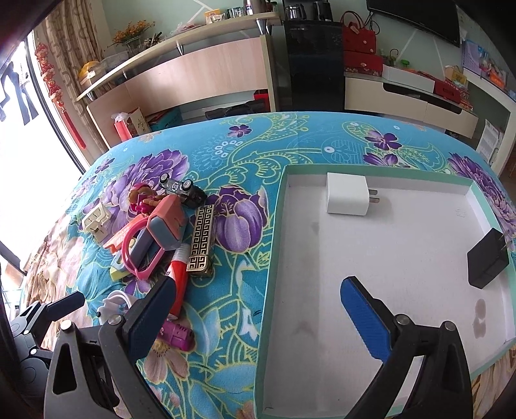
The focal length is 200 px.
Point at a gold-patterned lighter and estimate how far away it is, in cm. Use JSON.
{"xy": [200, 238], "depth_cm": 18.7}
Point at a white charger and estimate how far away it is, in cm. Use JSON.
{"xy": [346, 193], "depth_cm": 17.2}
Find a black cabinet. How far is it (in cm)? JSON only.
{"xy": [309, 61], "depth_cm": 81.0}
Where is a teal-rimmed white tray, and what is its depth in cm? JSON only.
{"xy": [273, 258], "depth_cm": 15.2}
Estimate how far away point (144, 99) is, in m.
1.20
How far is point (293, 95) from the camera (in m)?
1.01
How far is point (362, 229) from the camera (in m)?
0.17
